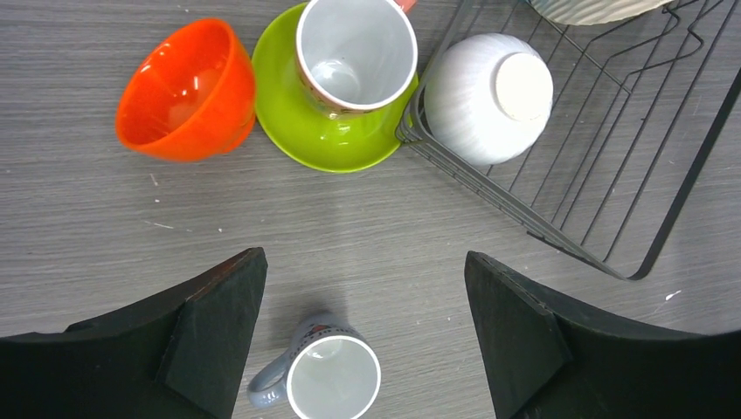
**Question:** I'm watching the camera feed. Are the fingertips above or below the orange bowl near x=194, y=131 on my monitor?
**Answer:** Below.

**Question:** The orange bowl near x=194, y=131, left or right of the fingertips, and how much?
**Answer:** Left: 108 mm.

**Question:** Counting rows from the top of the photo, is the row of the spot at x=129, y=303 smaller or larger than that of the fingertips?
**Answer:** Larger.

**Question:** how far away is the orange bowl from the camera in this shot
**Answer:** 239 mm.

